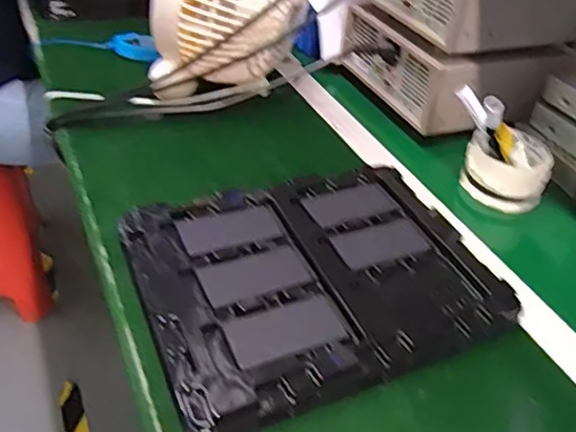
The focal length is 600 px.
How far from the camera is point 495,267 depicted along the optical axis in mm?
519

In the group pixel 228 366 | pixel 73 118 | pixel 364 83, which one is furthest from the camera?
pixel 364 83

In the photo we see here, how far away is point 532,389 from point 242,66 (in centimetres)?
46.7

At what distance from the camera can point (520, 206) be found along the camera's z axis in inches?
25.02

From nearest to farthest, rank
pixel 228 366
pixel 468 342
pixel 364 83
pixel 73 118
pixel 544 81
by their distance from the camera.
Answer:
pixel 228 366 < pixel 468 342 < pixel 73 118 < pixel 544 81 < pixel 364 83

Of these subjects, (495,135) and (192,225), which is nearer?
(192,225)

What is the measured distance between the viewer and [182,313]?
1.477 ft

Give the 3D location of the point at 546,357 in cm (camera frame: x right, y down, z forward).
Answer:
(20.7, 11.3, 47.7)

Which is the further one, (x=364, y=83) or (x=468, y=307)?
(x=364, y=83)

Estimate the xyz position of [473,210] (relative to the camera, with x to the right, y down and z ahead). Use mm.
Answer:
(210, -6, 667)

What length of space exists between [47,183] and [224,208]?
135.0cm

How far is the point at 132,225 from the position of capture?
1.697ft

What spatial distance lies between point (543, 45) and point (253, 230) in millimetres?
448

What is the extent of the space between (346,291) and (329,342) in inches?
2.38

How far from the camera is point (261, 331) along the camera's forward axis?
1.464ft

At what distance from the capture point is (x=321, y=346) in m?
0.438

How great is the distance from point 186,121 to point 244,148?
0.075 metres

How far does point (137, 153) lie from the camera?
0.665 metres

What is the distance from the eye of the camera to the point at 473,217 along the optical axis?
66.6cm

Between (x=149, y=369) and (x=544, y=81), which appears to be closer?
(x=149, y=369)

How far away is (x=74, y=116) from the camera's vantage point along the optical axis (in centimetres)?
66.5

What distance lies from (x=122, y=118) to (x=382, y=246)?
1.094ft

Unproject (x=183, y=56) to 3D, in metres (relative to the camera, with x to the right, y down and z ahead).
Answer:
(-0.120, -0.185, 0.687)
